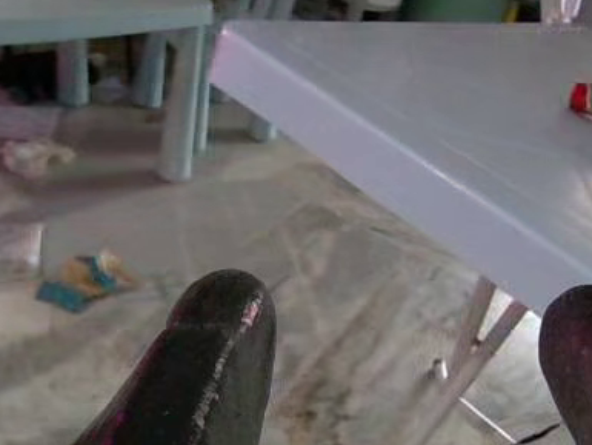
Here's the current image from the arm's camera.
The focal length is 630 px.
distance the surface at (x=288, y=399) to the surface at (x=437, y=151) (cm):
81.7
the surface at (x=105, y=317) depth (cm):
116.4
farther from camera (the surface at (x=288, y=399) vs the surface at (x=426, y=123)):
surface at (x=288, y=399)
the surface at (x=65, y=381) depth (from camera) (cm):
103.9
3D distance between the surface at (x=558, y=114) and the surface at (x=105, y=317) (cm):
90.4
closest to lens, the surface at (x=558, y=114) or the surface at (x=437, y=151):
surface at (x=437, y=151)
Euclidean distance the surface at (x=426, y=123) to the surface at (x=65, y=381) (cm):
84.4
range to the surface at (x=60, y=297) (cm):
117.6
